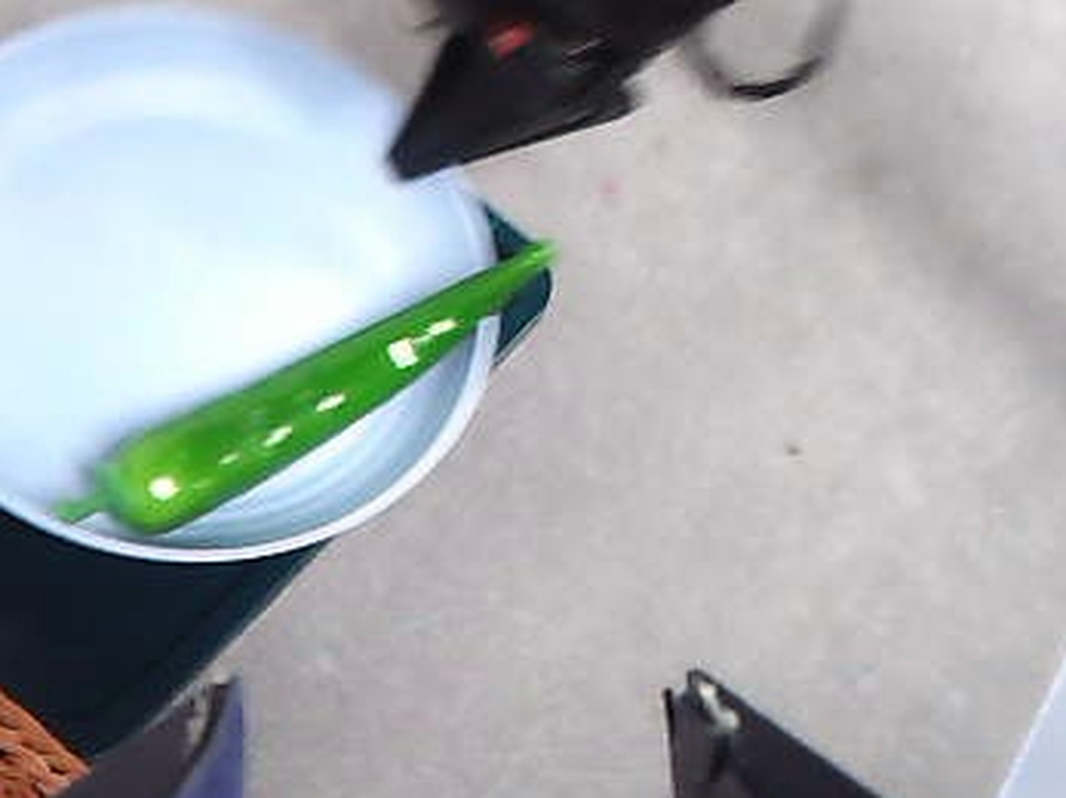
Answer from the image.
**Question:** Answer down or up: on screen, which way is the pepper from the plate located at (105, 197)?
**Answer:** Down.

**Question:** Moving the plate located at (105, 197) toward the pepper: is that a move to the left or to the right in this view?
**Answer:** Right.

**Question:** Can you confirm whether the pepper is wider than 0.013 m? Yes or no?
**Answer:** Yes.

